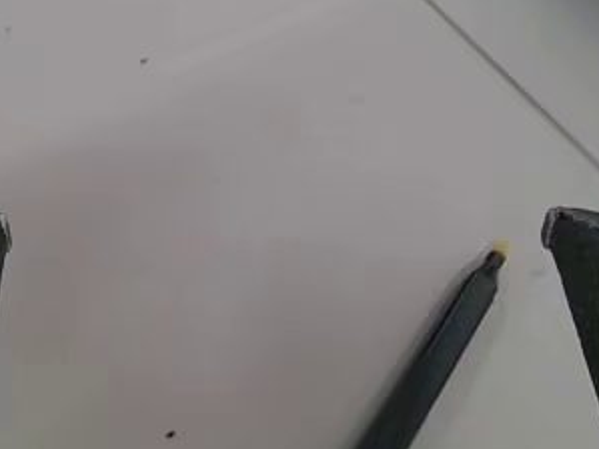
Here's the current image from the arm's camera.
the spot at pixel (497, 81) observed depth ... 27 cm
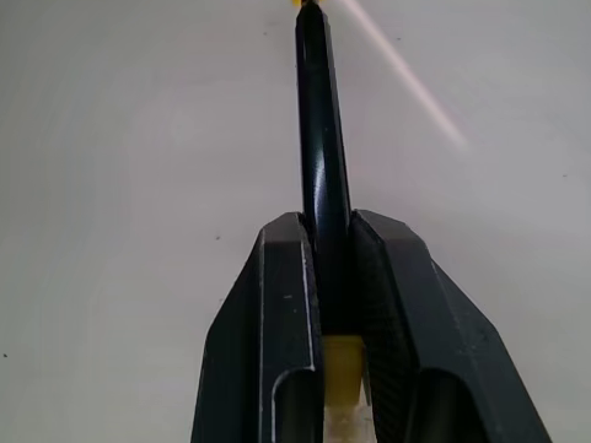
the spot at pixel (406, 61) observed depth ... 27 cm
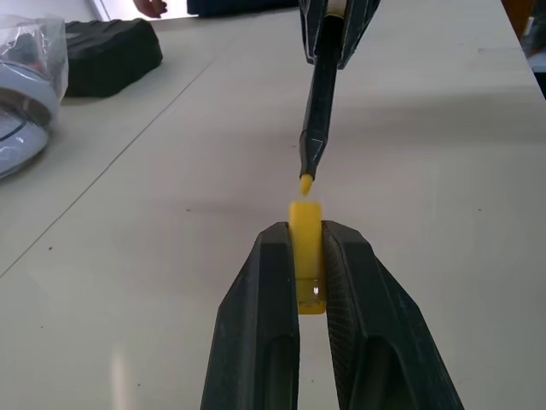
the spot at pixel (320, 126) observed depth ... 12 cm
